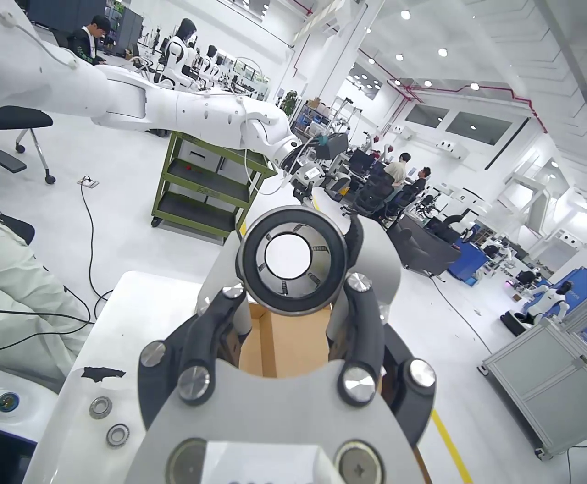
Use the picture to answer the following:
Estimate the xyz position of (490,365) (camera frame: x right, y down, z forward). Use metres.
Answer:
(2.357, 1.504, 2.279)

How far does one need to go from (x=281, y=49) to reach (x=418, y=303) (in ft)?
23.645

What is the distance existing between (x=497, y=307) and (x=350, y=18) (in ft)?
22.172

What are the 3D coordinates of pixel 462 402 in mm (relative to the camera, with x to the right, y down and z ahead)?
(1635, 1539, 1826)

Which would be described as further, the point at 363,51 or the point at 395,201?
the point at 363,51

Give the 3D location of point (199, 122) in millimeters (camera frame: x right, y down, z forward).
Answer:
(-179, -236, 458)

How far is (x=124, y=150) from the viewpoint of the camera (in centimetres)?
234.3

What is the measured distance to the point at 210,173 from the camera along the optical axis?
181.3 centimetres

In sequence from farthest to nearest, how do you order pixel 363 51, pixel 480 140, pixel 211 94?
pixel 363 51 > pixel 480 140 > pixel 211 94

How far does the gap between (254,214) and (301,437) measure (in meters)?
2.545

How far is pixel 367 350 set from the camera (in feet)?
0.215

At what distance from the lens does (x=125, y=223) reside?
5.176ft

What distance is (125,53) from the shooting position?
4033 millimetres

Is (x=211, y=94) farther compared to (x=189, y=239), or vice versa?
(x=189, y=239)

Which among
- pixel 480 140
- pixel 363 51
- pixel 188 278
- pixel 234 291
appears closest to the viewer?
pixel 234 291

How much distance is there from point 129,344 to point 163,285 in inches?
7.41

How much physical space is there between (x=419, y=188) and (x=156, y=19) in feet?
22.715

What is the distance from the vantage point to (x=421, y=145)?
679.5 cm

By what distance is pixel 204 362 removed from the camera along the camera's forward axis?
0.063 metres

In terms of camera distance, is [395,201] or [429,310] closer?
[429,310]

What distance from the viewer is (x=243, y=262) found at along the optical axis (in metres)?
0.100

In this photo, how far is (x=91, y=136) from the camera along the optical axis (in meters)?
2.245

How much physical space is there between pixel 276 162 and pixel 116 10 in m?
5.700
